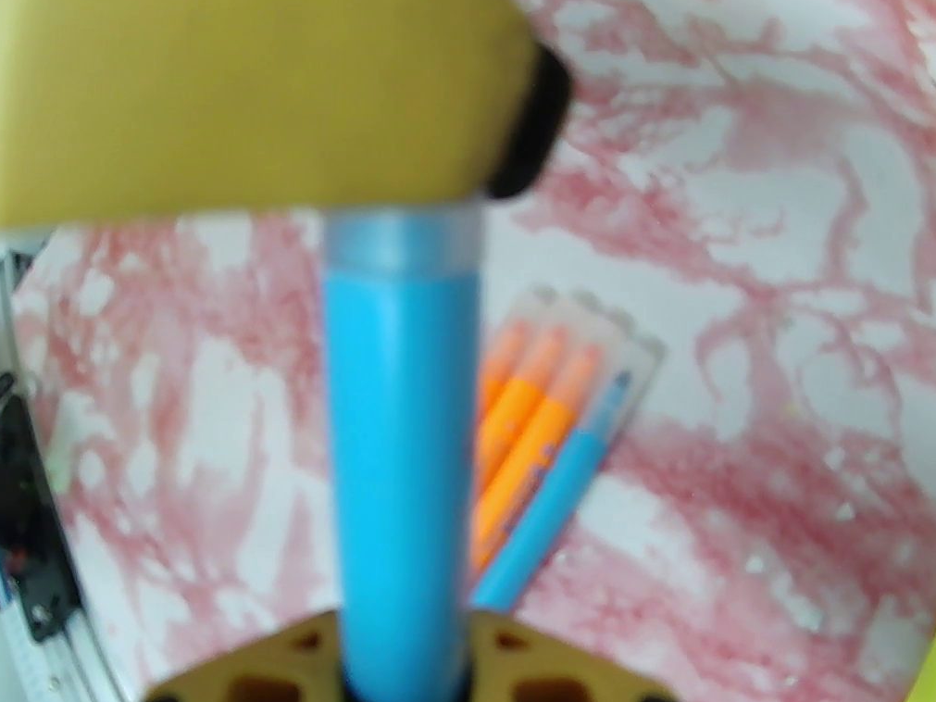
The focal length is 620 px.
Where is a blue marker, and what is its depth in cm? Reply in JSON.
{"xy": [402, 271], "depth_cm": 4.7}
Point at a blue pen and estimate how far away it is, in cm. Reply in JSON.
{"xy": [538, 529], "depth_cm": 20.1}
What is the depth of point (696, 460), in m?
0.19
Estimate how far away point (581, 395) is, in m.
0.21
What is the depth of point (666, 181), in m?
0.23
